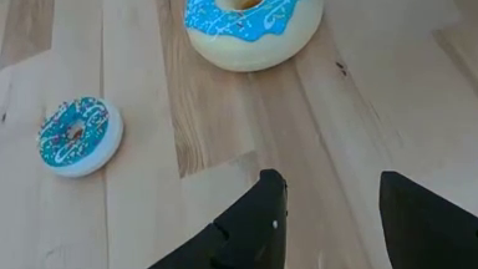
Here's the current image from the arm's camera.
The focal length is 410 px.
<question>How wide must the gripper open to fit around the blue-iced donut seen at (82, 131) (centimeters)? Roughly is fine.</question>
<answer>5 cm</answer>
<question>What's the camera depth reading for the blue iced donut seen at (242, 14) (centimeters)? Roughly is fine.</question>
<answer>22 cm</answer>
